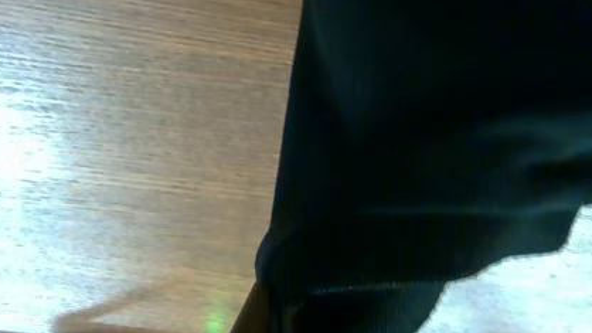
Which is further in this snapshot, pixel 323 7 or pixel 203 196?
pixel 203 196

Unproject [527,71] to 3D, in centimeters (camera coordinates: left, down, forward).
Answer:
(-8.7, -3.6, 17.2)

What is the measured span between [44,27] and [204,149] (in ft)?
0.257

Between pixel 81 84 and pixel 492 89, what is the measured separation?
0.529 ft

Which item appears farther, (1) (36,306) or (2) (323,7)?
(1) (36,306)

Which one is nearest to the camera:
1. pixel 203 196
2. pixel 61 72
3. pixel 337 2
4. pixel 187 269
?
pixel 337 2

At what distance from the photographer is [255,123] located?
192 mm

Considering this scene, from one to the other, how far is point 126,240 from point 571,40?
214 mm

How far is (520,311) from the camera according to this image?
256 mm

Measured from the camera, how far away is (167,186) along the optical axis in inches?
8.33

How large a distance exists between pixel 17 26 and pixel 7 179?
0.255ft

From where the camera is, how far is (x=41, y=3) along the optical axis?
0.165 metres

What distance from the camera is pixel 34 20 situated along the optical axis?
168 millimetres

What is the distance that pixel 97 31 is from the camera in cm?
17.0

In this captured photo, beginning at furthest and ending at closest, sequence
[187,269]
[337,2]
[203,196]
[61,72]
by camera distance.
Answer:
[187,269]
[203,196]
[61,72]
[337,2]

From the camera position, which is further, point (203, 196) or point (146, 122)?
point (203, 196)

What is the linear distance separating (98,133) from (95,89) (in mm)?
21

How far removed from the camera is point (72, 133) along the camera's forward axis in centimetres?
19.6

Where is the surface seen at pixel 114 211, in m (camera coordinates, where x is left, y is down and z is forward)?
(0.088, 0.022, 0.221)

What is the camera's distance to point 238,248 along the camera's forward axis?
0.233 m

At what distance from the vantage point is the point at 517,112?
17.3cm

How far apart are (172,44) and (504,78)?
0.127 m

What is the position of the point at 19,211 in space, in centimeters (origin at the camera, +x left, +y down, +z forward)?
(13.5, 2.2, 22.2)
